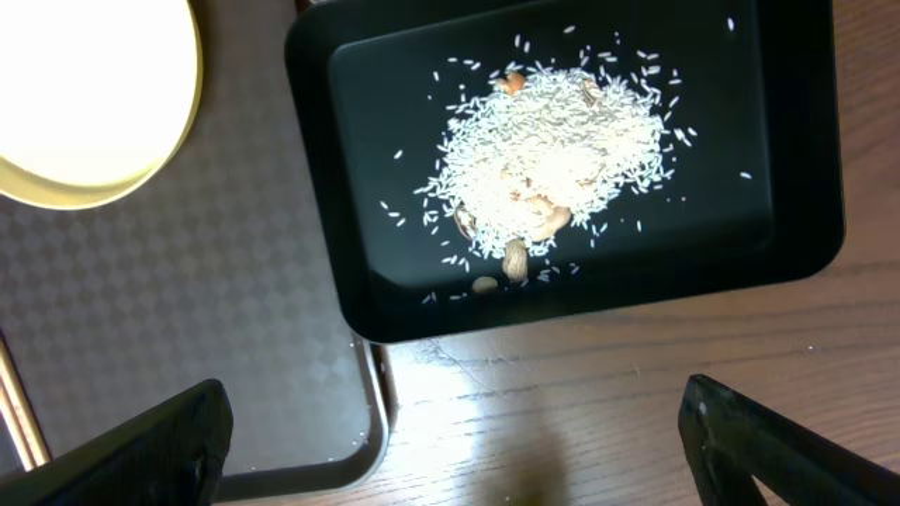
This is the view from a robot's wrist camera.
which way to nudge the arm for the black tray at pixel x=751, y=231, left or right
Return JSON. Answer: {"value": "right"}
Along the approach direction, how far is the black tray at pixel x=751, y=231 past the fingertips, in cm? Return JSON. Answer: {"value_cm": 18.3}
